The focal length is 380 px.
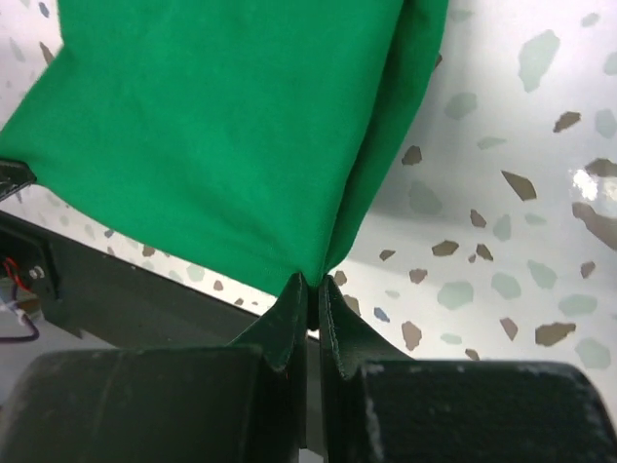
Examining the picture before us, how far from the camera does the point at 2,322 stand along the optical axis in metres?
0.50

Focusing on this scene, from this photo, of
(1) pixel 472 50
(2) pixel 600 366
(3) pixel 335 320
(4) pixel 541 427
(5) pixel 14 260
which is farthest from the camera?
(5) pixel 14 260

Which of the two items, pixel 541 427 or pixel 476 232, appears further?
pixel 476 232

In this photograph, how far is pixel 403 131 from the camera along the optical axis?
0.567 feet

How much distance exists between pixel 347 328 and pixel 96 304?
376 mm

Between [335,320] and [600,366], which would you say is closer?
[335,320]

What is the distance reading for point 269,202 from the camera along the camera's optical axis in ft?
0.59

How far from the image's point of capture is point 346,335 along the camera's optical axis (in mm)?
85

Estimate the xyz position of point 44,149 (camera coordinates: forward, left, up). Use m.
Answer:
(0.235, 0.160, 0.050)

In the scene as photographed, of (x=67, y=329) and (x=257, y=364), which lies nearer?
(x=257, y=364)

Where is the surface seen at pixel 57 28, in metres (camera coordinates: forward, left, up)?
(0.268, 0.172, 0.140)

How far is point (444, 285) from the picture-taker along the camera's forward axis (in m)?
0.20

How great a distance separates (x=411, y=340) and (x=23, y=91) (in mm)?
353

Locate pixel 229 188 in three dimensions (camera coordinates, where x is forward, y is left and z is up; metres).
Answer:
(0.192, 0.039, 0.021)

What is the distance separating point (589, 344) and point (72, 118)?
1.015ft

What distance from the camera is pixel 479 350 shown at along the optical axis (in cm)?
21.0

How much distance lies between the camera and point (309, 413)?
0.09m

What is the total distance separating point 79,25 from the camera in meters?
0.23

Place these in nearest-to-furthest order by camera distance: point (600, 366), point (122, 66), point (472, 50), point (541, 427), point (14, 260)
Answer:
point (541, 427)
point (472, 50)
point (600, 366)
point (122, 66)
point (14, 260)

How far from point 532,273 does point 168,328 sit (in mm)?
294

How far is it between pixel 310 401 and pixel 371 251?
0.443 feet

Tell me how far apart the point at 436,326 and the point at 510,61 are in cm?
13.9

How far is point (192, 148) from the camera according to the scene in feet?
0.68
